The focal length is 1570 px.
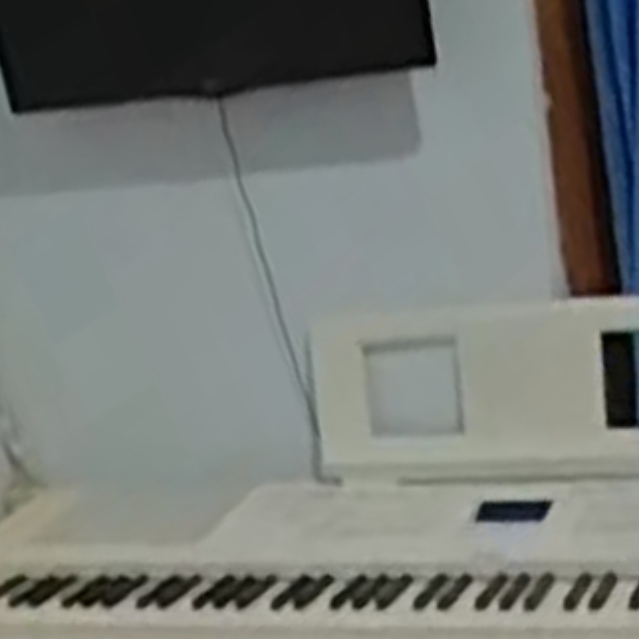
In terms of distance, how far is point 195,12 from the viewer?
1891mm

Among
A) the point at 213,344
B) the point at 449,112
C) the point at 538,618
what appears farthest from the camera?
the point at 213,344

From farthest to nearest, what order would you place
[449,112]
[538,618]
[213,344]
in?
[213,344], [449,112], [538,618]

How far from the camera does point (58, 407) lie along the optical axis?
2130 millimetres

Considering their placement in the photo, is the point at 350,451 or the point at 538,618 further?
the point at 350,451

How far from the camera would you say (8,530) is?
216.1cm

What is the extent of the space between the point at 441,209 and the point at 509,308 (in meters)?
0.143

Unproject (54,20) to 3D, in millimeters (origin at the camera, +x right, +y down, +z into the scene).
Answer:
(-307, -347, 1922)

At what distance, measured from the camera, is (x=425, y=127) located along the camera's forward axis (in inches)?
72.40

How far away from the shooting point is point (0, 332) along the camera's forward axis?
2123mm

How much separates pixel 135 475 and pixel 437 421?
443 millimetres

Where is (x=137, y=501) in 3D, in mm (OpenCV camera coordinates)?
(-243, 244, 2122)

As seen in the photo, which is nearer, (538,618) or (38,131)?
(538,618)

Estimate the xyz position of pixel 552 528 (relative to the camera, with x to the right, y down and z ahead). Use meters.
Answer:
(0.260, 0.234, 1.728)

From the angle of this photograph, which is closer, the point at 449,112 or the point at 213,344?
the point at 449,112

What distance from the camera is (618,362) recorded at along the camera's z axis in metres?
1.835

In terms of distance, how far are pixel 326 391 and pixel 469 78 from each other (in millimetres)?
432

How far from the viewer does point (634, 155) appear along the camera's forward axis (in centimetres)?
177.5

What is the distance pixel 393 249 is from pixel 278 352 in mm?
216

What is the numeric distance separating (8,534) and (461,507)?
0.690 metres

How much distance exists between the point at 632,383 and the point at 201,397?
572 millimetres

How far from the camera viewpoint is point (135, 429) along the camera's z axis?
2105 mm

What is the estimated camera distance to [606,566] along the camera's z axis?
1.662 metres
